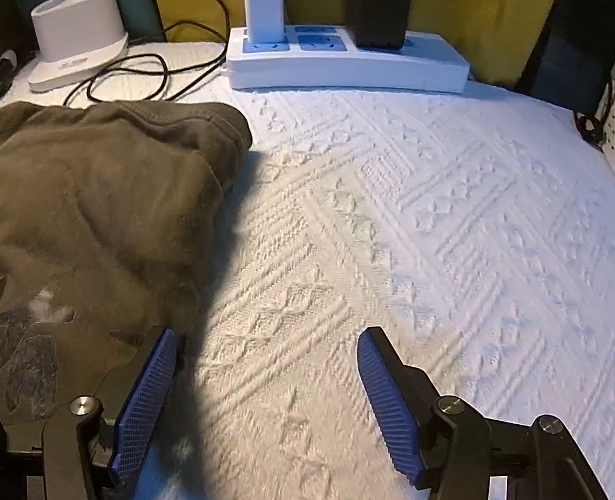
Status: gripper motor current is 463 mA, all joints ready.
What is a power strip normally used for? It lets you plug several electrical devices into one wall outlet.
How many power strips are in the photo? Just one.
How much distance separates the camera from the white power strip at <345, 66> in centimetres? 23.3
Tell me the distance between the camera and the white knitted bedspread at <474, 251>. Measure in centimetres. 16.2
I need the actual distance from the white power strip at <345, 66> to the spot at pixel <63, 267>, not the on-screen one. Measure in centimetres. 21.8
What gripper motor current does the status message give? The gripper motor current is 463 mA.
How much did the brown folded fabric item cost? The photo can't tell.
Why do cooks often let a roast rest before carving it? Resting helps the meat hold on to its juices when it is cut.
